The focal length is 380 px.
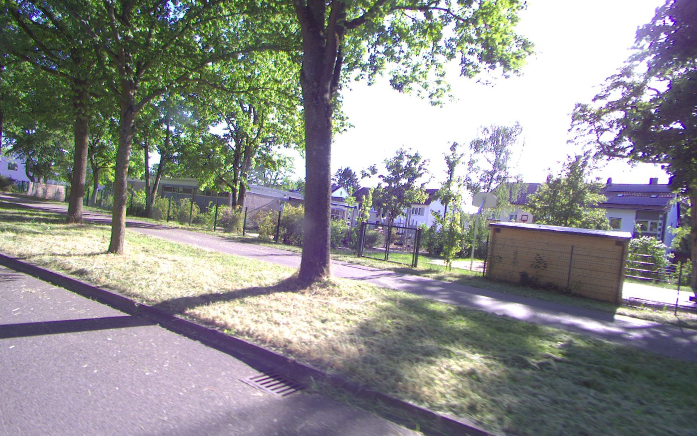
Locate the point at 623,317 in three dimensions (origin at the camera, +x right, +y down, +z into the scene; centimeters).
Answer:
(643, 224, 892)

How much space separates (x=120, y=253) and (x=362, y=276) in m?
6.08

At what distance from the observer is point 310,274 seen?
7199 mm

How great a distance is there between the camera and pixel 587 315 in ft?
28.3

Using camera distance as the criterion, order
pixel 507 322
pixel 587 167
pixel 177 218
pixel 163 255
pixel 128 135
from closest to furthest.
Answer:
pixel 507 322, pixel 128 135, pixel 163 255, pixel 177 218, pixel 587 167

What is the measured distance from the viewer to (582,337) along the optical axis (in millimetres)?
6161

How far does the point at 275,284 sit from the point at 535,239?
950cm

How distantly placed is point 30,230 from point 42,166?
35912mm

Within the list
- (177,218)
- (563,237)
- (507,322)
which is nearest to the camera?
(507,322)

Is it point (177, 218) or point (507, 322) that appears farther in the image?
point (177, 218)

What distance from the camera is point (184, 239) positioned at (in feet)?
51.2

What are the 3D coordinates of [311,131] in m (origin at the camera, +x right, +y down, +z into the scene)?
(-0.70, -1.57, 7.26)

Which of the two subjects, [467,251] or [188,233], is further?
[467,251]

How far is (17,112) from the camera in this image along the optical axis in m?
21.5

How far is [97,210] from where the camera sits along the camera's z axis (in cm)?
2786

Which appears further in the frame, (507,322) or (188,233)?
(188,233)

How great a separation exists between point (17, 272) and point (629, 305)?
15.4m

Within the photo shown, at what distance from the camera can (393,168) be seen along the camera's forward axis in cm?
4249

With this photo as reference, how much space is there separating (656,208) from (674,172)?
3307cm

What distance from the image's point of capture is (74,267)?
711 cm

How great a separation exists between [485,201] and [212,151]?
16.9m

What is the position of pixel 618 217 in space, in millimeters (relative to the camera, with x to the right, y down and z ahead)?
(28746, -87, 40938)

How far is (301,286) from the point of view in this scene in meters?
7.05
